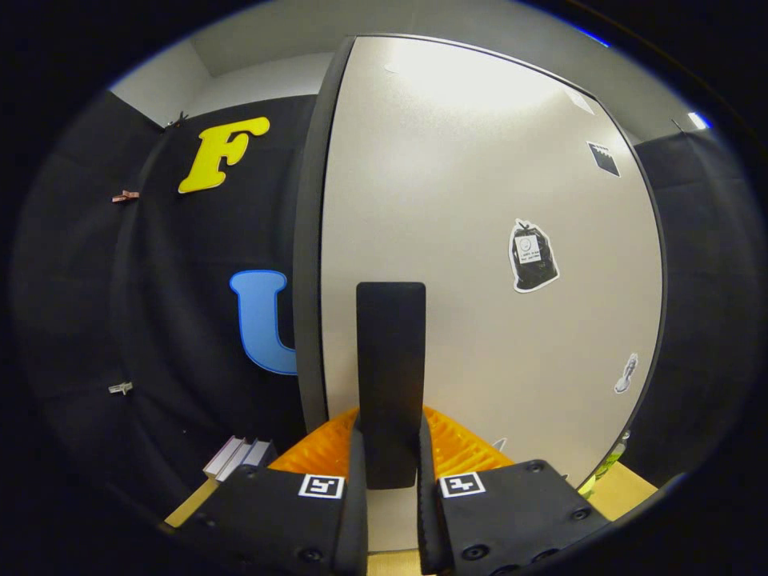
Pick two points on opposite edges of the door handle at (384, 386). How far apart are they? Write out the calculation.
Physical size ≈ 2.9 cm
Opposite edges: (358, 386), (423, 386)
Size in pixels = 423 - 358 = 65 px
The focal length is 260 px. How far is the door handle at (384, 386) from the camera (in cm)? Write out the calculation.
Distance = focal length · physical size / size in pixels = 260 · 2.9 / 65 = 11.6 cm
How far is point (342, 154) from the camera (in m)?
0.135
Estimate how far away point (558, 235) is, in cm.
15.8
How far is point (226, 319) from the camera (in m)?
0.574
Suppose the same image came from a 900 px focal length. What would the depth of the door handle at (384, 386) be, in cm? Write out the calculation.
Distance = focal length · physical size / size in pixels = 900 · 2.9 / 65 = 40.2 cm
